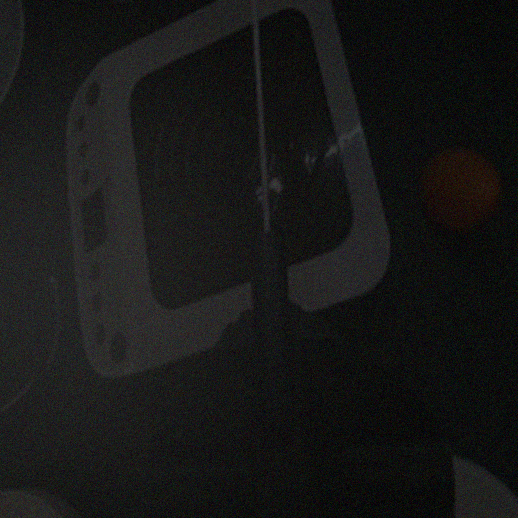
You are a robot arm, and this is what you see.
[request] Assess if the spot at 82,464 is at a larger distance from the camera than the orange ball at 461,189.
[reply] Yep.
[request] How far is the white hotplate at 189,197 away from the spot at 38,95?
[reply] 14.6cm.
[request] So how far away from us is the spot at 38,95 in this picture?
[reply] 28.8cm.
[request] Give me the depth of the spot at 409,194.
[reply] 22.2cm.
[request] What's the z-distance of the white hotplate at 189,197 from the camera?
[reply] 22.6cm.
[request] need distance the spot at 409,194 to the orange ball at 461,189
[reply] 3.1cm.
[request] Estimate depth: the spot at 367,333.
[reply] 21.3cm.
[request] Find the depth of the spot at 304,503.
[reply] 20.8cm.
